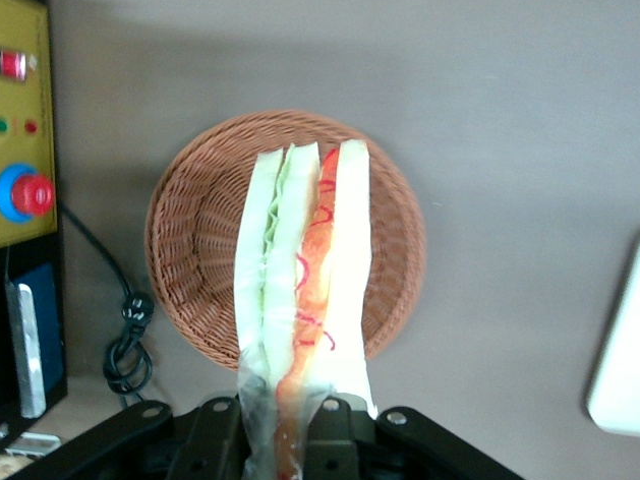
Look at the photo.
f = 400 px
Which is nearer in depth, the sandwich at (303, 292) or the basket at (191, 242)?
the sandwich
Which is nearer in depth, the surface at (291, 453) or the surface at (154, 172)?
the surface at (291, 453)
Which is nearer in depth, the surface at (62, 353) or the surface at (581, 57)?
the surface at (581, 57)
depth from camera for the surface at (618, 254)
about 44.0 cm
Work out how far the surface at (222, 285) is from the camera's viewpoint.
about 46.7 cm
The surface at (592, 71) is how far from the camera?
about 39.8 cm
